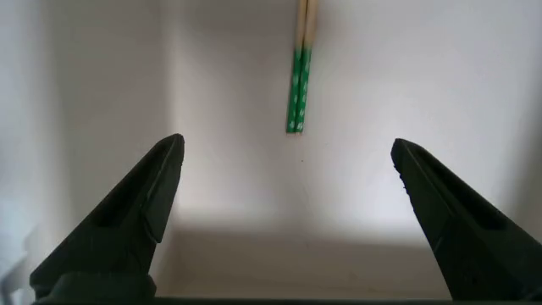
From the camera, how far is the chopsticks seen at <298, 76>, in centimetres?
~23.2 centimetres.
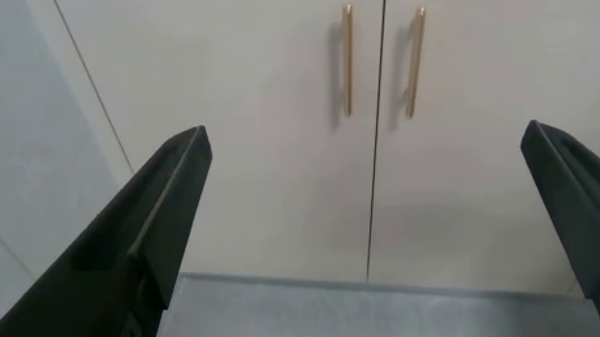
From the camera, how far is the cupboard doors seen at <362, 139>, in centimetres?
~58.0 centimetres.
